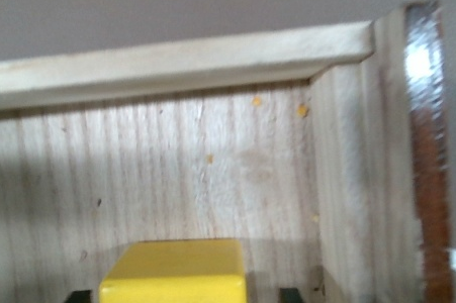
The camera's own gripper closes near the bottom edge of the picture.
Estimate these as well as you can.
* **shift to point the gripper at the yellow block located at (172, 297):** 0.00 metres left, 0.02 metres up
